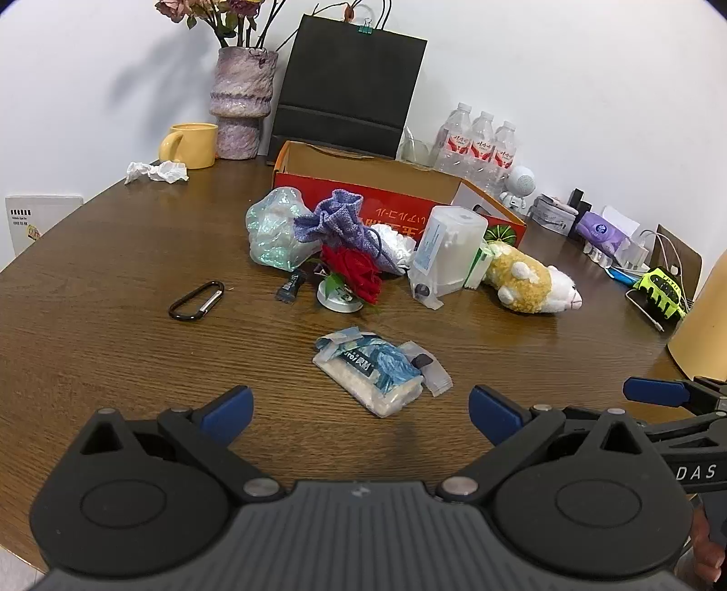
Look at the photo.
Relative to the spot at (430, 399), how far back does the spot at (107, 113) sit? 361 millimetres
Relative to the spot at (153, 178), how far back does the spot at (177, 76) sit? 130 millimetres
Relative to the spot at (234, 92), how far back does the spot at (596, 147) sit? 218 millimetres
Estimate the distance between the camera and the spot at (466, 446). 199 millimetres
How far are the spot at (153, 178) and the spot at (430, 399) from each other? 525 millimetres
